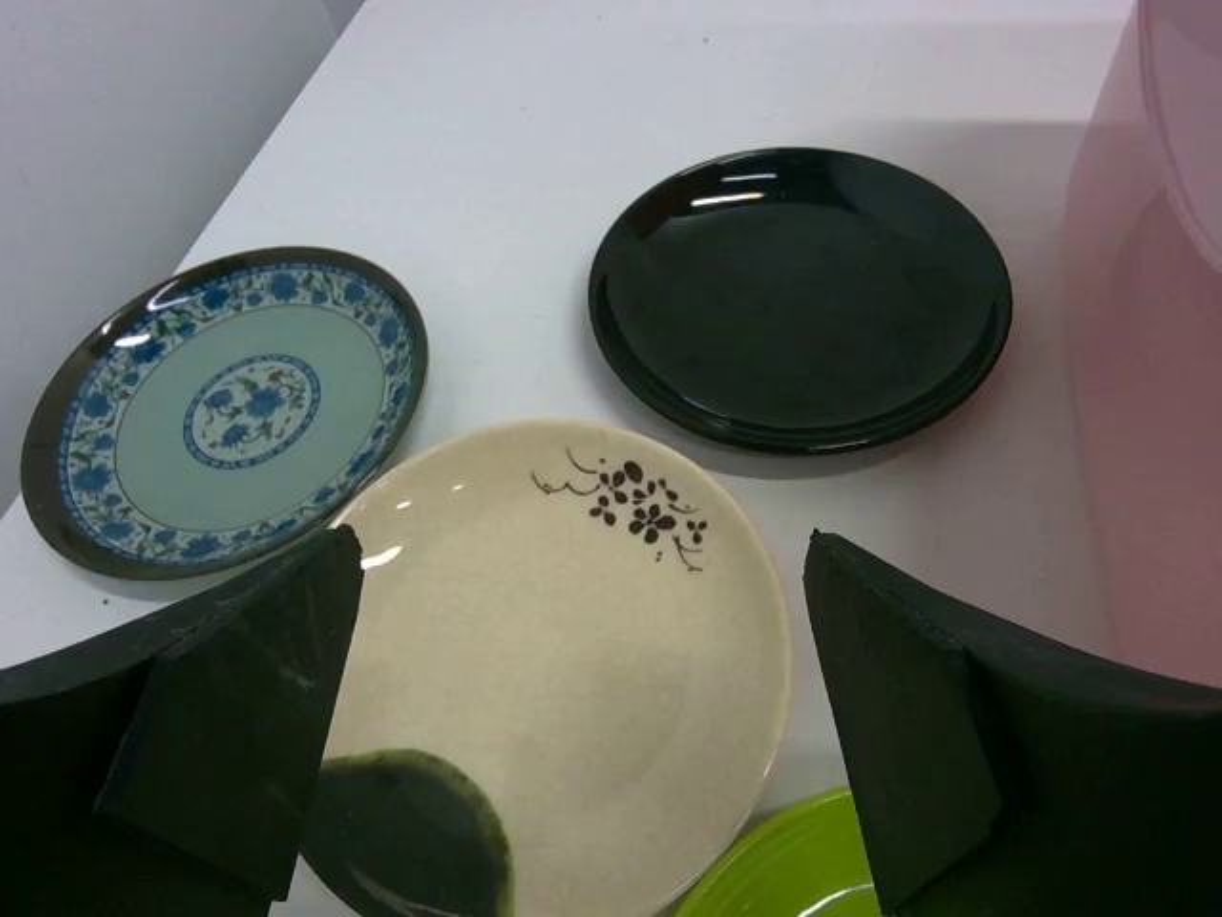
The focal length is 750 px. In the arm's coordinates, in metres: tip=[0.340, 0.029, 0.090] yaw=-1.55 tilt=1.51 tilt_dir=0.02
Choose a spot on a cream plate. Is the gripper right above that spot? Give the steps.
Cream plate: pixel (562, 711)
Spot straight below the gripper: (619, 690)
Error right in the image ~ -0.017 m
Error up in the image ~ -0.006 m
Image right, in the arm's axes = (cos(yaw), sin(yaw)) = (cos(-1.55), sin(-1.55)) = (0.021, -1.000)
Image up, in the arm's axes = (-sin(yaw), cos(yaw)) = (1.000, 0.021)
Move = error right * image right + error up * image up = -0.017 * (0.021, -1.000) + (-0.006) * (1.000, 0.021) = (-0.006, 0.017) m
Goal = tip + move = (0.340, 0.029) + (-0.006, 0.017) = (0.334, 0.046) m
Length of the move = sqrt((-0.006)**2 + 0.017**2) = 0.018 m
Lined up (within 0.02 m)? 0.018 < 0.02, so yes
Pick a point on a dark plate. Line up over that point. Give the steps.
Dark plate: pixel (795, 300)
Spot straight below the gripper: (619, 690)
Error right in the image ~ 0.069 m
Error up in the image ~ 0.141 m
Image right, in the arm's axes = (cos(yaw), sin(yaw)) = (cos(-1.55), sin(-1.55)) = (0.021, -1.000)
Image up, in the arm's axes = (-sin(yaw), cos(yaw)) = (1.000, 0.021)
Move = error right * image right + error up * image up = 0.069 * (0.021, -1.000) + 0.141 * (1.000, 0.021) = (0.142, -0.066) m
Goal = tip + move = (0.340, 0.029) + (0.142, -0.066) = (0.482, -0.037) m
Length of the move = sqrt(0.142**2 + (-0.066)**2) = 0.157 m
Lined up before moving (within 0.02 m)? 0.157 >= 0.02, so no
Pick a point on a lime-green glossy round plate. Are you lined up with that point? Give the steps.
Lime-green glossy round plate: pixel (799, 868)
Spot straight below the gripper: (619, 690)
Error right in the image ~ 0.042 m
Error up in the image ~ -0.048 m
Image right, in the arm's axes = (cos(yaw), sin(yaw)) = (cos(-1.55), sin(-1.55)) = (0.021, -1.000)
Image up, in the arm's axes = (-sin(yaw), cos(yaw)) = (1.000, 0.021)
Move = error right * image right + error up * image up = 0.042 * (0.021, -1.000) + (-0.048) * (1.000, 0.021) = (-0.047, -0.043) m
Goal = tip + move = (0.340, 0.029) + (-0.047, -0.043) = (0.293, -0.014) m
Length of the move = sqrt((-0.047)**2 + (-0.043)**2) = 0.064 m
Lined up (within 0.02 m)? 0.064 >= 0.02, so no
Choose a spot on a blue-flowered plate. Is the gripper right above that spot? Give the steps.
Blue-flowered plate: pixel (231, 405)
Spot straight below the gripper: (619, 690)
Error right in the image ~ -0.149 m
Error up in the image ~ 0.115 m
Image right, in the arm's axes = (cos(yaw), sin(yaw)) = (cos(-1.55), sin(-1.55)) = (0.021, -1.000)
Image up, in the arm's axes = (-sin(yaw), cos(yaw)) = (1.000, 0.021)
Move = error right * image right + error up * image up = -0.149 * (0.021, -1.000) + 0.115 * (1.000, 0.021) = (0.112, 0.151) m
Goal = tip + move = (0.340, 0.029) + (0.112, 0.151) = (0.452, 0.180) m
Length of the move = sqrt(0.112**2 + 0.151**2) = 0.188 m
Lined up (within 0.02 m)? 0.188 >= 0.02, so no
